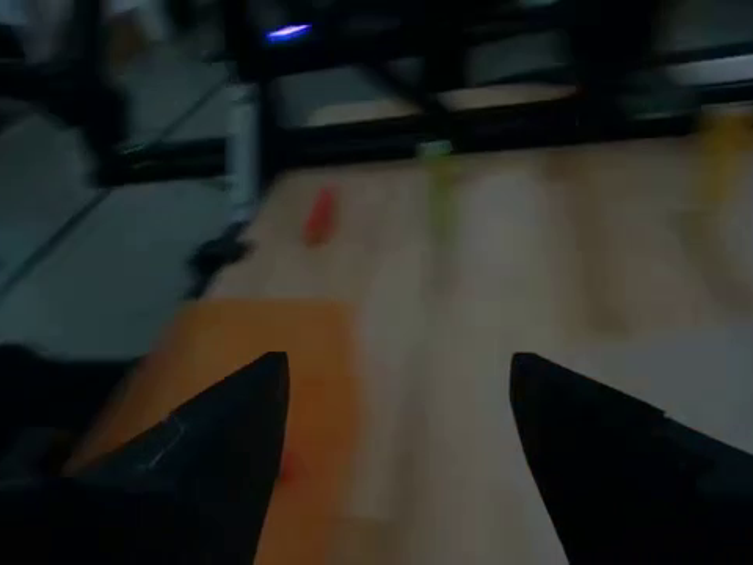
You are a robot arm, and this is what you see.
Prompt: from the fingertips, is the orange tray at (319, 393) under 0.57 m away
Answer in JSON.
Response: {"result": true}

